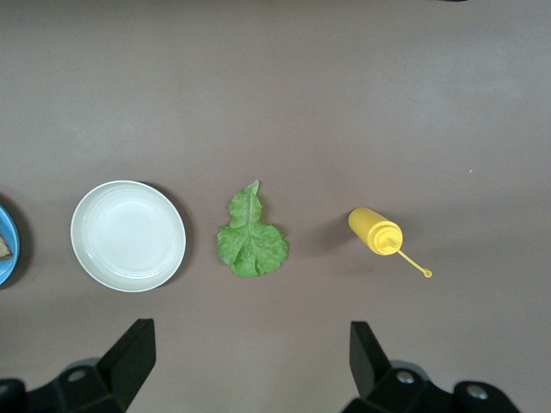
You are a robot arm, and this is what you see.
Camera view: the lettuce leaf left or right of the gripper?
Horizontally, the lettuce leaf is offset from the gripper to the left.
Robot self-check: advance 23 centimeters in gripper direction; still short of the lettuce leaf? Yes or no?
Yes
